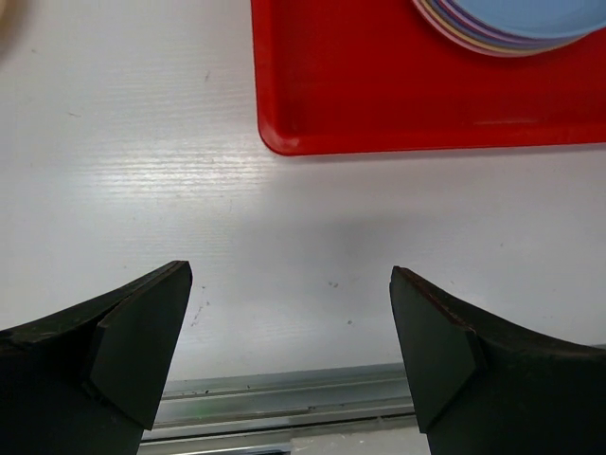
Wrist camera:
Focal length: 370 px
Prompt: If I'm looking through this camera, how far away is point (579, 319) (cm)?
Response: 36.5 cm.

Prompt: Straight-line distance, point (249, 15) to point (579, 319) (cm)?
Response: 42.1 cm.

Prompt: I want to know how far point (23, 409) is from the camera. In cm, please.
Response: 6.4 cm.

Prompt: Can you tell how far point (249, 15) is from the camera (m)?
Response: 0.308 m.

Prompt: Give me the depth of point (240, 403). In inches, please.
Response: 14.2 in.

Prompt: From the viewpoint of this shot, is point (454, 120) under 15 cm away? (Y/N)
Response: N.

